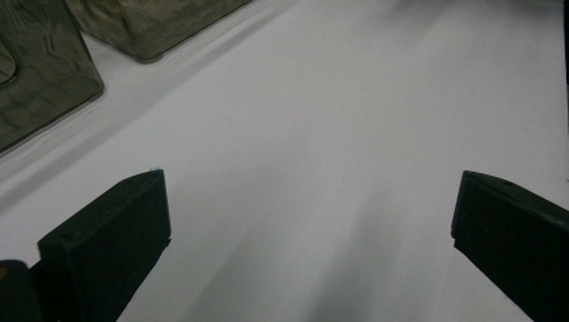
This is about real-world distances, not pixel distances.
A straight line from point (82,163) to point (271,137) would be 9.9 cm long.
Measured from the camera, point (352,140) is 17.5 cm away.
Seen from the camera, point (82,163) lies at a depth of 14.8 cm.
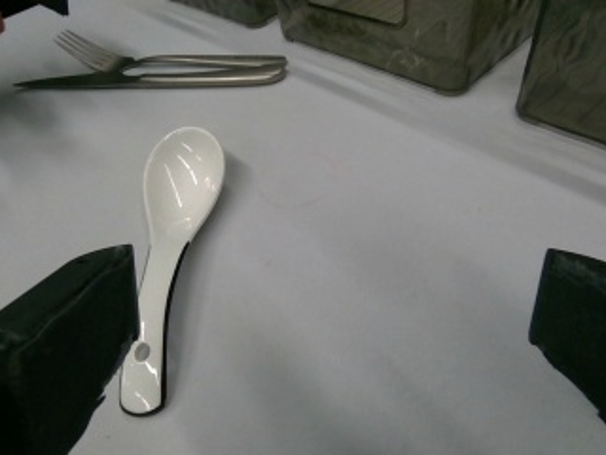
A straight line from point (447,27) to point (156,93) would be 19.3 cm long.
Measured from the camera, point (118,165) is 24.0 cm away.
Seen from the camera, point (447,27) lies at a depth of 20.1 cm.
